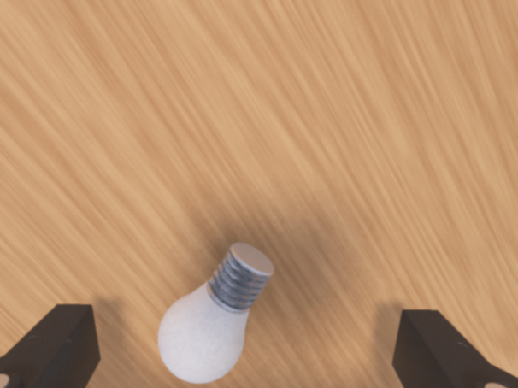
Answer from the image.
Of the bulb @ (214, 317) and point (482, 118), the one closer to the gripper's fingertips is the bulb @ (214, 317).
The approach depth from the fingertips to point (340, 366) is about 1.9 centimeters.
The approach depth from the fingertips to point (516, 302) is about 2.1 centimeters.
